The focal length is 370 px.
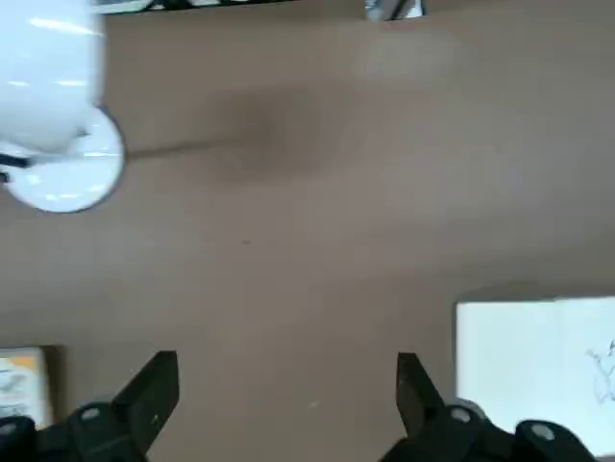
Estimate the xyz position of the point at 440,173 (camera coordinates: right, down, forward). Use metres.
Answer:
(0.174, -0.083, 0.494)

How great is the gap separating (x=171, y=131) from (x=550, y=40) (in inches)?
20.46

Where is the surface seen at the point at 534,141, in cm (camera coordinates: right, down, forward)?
(30.8, -12.9, 50.5)

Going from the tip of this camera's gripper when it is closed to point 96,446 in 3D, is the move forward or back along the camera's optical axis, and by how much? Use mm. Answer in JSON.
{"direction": "back", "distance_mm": 79}

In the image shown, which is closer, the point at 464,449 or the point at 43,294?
the point at 464,449

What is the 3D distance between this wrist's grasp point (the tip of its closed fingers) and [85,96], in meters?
0.166

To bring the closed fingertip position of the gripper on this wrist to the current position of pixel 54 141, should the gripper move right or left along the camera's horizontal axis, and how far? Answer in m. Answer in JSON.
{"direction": "left", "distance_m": 0.132}

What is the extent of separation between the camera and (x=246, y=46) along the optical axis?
470mm

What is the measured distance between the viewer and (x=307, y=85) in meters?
0.477

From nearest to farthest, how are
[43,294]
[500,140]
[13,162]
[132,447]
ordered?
[132,447]
[13,162]
[43,294]
[500,140]

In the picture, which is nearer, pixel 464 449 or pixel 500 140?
pixel 464 449

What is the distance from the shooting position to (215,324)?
0.469 meters

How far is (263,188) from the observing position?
47.4 cm

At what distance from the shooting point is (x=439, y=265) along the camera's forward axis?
495mm

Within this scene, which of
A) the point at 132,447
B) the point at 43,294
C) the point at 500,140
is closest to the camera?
the point at 132,447

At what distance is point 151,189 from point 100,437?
42.1 centimetres

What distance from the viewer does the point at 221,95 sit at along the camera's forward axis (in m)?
0.468

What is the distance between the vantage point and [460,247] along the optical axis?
497 mm

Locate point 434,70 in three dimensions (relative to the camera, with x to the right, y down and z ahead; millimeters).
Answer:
(167, -219, 491)

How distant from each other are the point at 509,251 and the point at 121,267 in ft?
1.663

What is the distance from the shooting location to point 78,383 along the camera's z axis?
0.455 m

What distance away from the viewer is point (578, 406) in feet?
1.657

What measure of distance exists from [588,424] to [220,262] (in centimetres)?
54.4

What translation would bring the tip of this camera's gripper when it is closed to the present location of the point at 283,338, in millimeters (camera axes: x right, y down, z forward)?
(-24, 80, 321)

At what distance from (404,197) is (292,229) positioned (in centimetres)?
15.2

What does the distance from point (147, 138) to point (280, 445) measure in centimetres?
42.3

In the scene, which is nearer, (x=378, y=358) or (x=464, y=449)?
(x=464, y=449)
